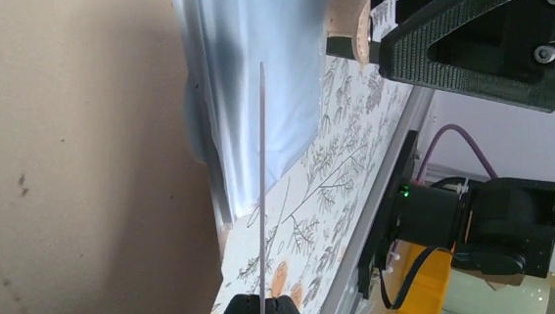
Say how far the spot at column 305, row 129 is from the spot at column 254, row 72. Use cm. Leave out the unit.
4.7
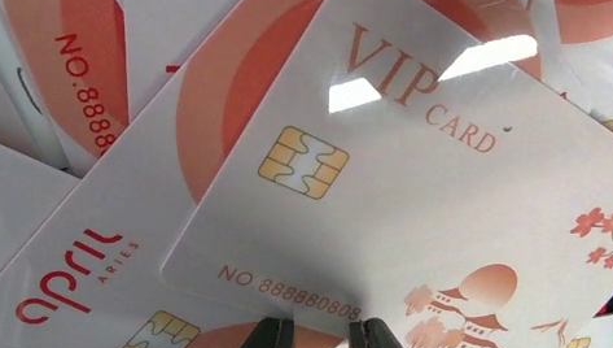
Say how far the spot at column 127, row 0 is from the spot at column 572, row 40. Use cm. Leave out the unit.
6.4
